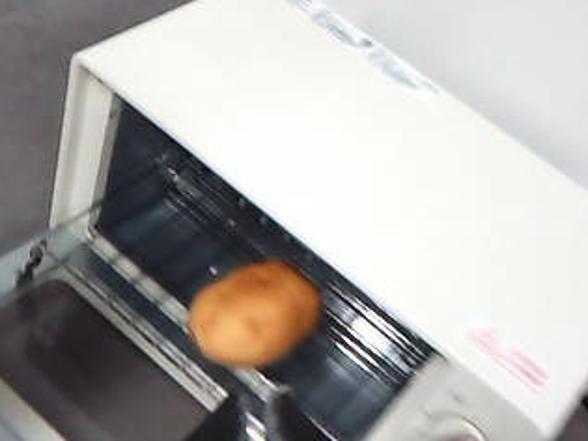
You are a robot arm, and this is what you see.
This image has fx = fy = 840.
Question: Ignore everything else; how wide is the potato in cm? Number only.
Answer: 8.3

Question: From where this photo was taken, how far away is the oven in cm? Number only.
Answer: 49.8

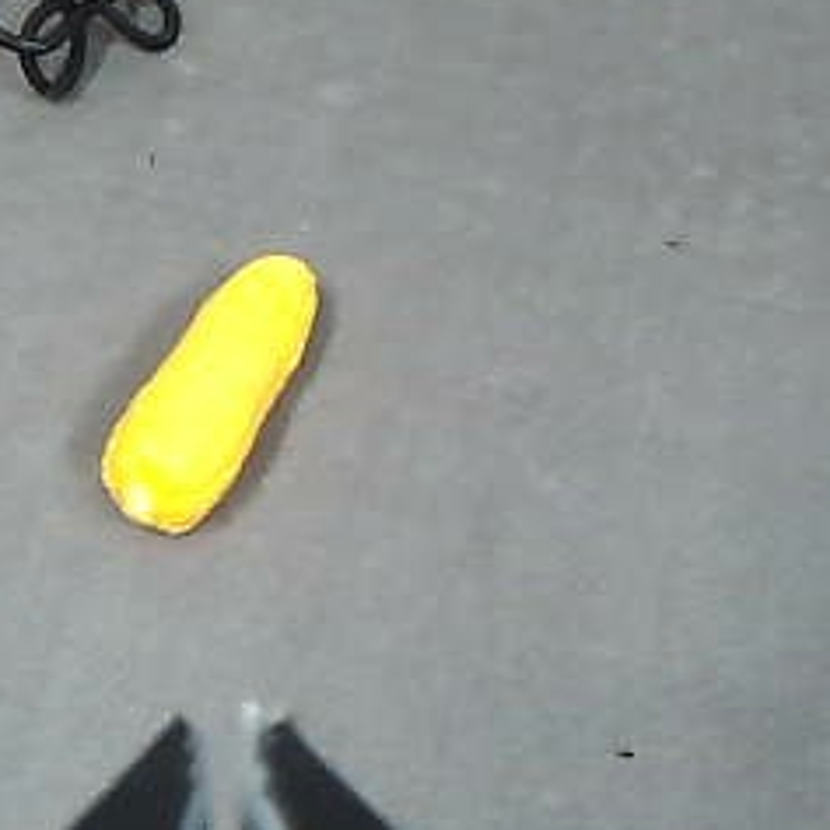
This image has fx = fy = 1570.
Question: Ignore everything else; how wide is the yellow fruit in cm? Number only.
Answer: 4.3

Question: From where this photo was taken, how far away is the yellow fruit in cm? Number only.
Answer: 54.8

